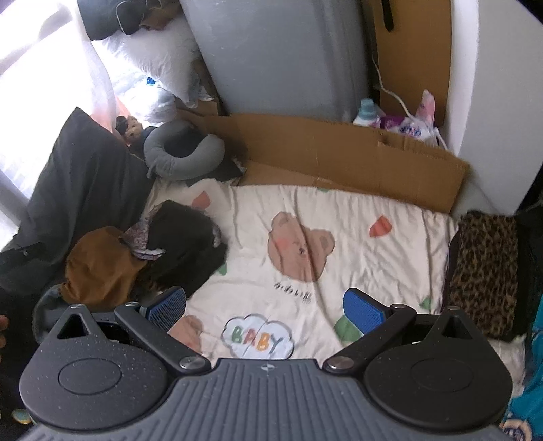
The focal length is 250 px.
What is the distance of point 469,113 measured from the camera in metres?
0.36

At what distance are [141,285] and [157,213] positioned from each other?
0.24 metres

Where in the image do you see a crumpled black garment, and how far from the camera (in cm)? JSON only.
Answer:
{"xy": [184, 246], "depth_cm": 69.9}

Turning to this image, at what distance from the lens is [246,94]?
74.6 centimetres

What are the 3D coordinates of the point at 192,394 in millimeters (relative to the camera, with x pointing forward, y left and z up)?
(44, 16, -36)

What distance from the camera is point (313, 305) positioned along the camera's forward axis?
583 mm

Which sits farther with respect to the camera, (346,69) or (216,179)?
(216,179)

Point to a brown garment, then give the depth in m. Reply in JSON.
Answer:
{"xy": [101, 266], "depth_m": 0.660}

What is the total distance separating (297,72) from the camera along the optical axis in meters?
0.59

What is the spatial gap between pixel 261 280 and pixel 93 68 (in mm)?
932

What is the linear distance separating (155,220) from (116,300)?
0.29 m

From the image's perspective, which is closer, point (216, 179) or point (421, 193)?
point (421, 193)

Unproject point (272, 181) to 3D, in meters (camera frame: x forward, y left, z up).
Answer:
(0.885, -0.012, 0.169)

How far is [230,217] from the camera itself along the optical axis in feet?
2.64

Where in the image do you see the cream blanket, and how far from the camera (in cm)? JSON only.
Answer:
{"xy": [339, 210], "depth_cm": 71.7}

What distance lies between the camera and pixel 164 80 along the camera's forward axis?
70.1cm

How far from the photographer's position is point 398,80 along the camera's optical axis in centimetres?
66.0

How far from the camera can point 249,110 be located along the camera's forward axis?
79.5 centimetres

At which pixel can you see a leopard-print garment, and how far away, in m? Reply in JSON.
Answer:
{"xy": [483, 268], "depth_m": 0.413}

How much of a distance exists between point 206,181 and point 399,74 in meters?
0.77

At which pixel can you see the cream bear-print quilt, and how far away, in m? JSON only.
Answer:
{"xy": [356, 258], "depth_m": 0.621}
